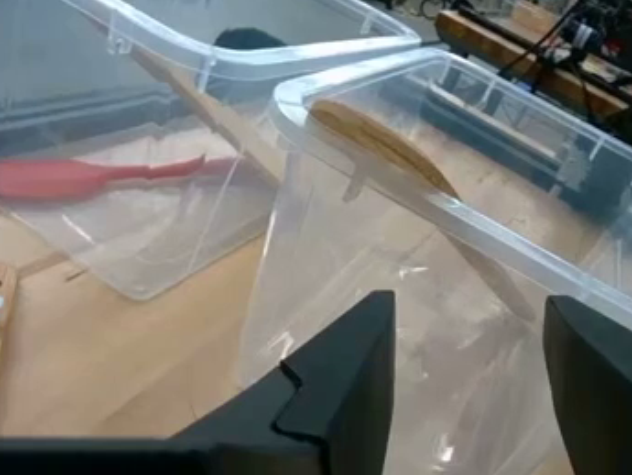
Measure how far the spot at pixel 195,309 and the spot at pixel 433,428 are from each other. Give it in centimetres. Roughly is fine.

16 centimeters.

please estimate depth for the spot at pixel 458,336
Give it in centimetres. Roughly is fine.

24 centimeters.

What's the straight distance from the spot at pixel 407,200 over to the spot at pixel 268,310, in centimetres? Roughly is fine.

11 centimeters.

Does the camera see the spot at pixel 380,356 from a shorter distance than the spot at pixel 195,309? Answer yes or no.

Yes.

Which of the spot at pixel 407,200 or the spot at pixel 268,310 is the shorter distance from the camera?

The spot at pixel 407,200.

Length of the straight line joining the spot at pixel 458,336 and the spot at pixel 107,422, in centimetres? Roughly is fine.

16 centimeters.

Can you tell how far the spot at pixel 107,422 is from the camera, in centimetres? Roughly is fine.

28 centimeters.

